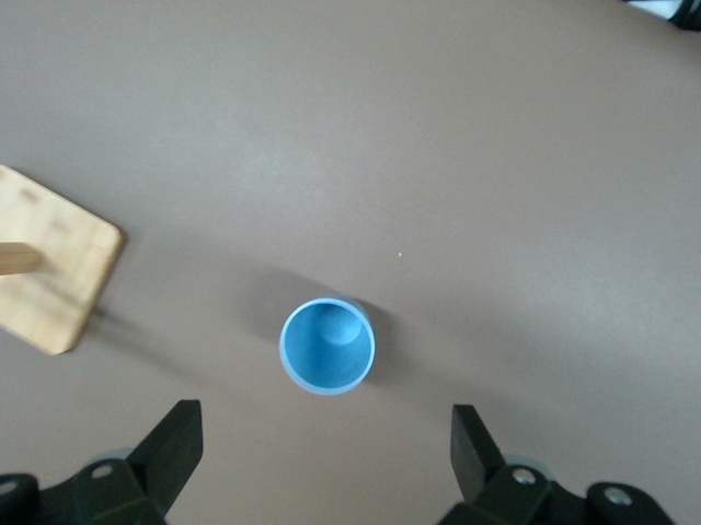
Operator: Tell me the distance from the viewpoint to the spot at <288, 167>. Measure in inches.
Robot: 17.5
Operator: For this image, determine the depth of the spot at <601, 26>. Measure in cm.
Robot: 42.0
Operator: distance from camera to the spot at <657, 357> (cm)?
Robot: 43.9
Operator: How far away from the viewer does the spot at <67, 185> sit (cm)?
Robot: 46.0
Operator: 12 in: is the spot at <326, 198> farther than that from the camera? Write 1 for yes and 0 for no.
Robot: 1
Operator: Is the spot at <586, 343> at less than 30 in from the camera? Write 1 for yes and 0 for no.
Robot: 1
